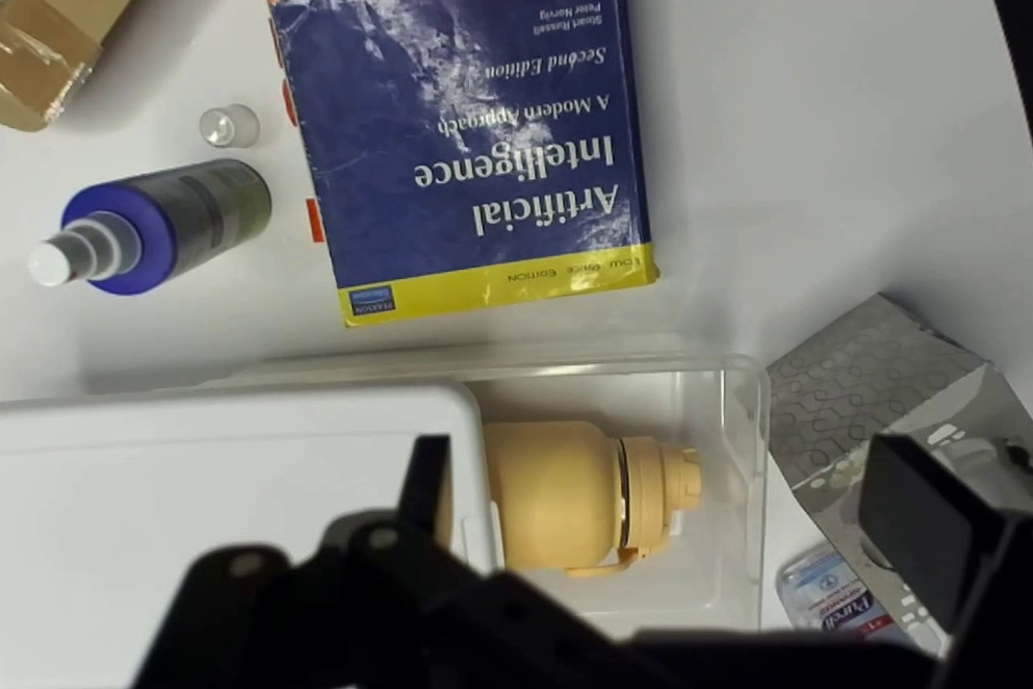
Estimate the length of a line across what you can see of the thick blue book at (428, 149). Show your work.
Physical size ≈ 18.0 cm
Opposite edges: (306, 165), (639, 123)
Size in the image = √((639 − 306)² + (165 − 123)²) = 336 px
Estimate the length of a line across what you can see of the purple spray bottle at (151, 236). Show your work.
Physical size ≈ 5.0 cm
Opposite edges: (139, 175), (161, 285)
Size in the image = √((161 − 139)² + (285 − 175)²) = 112 px
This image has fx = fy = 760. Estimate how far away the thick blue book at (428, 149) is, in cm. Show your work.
Distance from the camera = focal length × physical size ÷ size in the image = 760 × 18.0 ÷ 336 = 40.7 cm
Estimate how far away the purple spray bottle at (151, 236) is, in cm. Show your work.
Distance from the camera = focal length × physical size ÷ size in the image = 760 × 5.0 ÷ 112 = 33.9 cm
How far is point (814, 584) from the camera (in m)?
0.520
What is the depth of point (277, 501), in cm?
38.9
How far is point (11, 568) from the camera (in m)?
0.406
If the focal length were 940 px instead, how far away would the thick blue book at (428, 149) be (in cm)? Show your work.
Distance from the camera = focal length × physical size ÷ size in the image = 940 × 18.0 ÷ 336 = 50.4 cm
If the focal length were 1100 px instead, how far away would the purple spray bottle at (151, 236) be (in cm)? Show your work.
Distance from the camera = focal length × physical size ÷ size in the image = 1100 × 5.0 ÷ 112 = 49.1 cm
